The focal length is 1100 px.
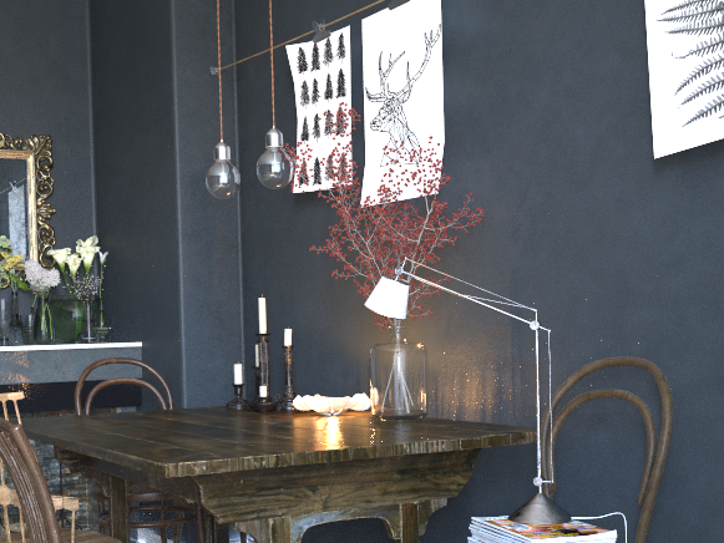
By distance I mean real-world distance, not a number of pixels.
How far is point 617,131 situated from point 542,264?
45cm

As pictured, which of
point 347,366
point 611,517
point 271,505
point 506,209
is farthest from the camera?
point 347,366

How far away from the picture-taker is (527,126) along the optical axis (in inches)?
129

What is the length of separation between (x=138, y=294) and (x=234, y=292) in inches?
22.4

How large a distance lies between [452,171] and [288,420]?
95 centimetres

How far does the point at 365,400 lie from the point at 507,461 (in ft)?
1.77

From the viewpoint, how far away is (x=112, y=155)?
5.47 meters

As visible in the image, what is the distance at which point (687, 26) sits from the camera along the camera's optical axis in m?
2.67

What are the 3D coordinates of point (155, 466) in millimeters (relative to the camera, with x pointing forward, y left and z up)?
(2426, 463, -436)

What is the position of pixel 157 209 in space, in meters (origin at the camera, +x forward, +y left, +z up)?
(4.96, 0.92, 0.28)

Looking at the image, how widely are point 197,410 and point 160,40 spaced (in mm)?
1810

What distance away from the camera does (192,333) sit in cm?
476

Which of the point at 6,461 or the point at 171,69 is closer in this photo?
the point at 6,461

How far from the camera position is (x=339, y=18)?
13.8 feet

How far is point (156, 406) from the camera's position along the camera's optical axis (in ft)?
16.4

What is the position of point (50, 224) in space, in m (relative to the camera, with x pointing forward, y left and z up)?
(5.57, 1.59, 0.24)

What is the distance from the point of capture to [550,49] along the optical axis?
3.21 meters

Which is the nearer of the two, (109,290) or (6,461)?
(6,461)

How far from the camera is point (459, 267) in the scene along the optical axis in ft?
11.7

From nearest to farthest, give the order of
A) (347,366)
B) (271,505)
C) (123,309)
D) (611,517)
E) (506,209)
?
(271,505), (611,517), (506,209), (347,366), (123,309)

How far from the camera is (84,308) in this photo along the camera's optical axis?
17.1 ft

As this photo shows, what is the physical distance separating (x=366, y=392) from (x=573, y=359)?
3.58 feet

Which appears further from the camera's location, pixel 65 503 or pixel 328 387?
pixel 328 387
